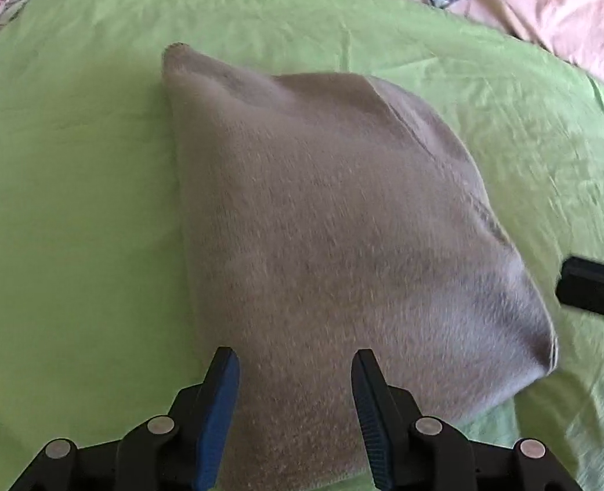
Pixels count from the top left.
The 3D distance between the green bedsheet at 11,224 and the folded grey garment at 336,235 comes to 22cm.
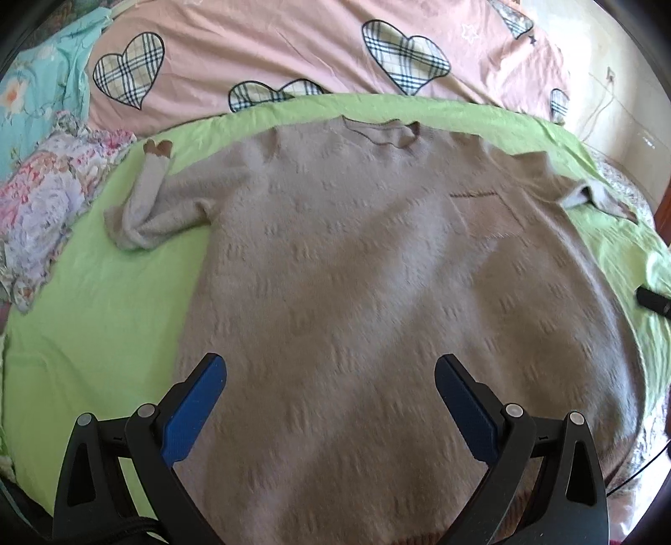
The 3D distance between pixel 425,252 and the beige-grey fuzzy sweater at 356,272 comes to 7cm.
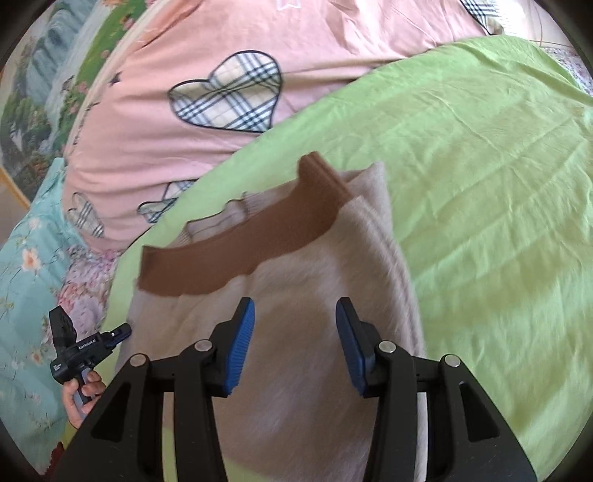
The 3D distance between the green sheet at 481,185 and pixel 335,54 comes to 31cm.
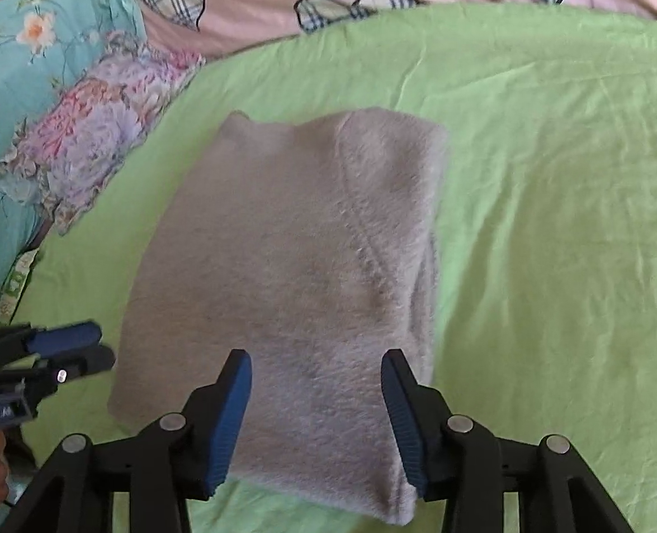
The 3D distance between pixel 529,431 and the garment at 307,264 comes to 15cm.
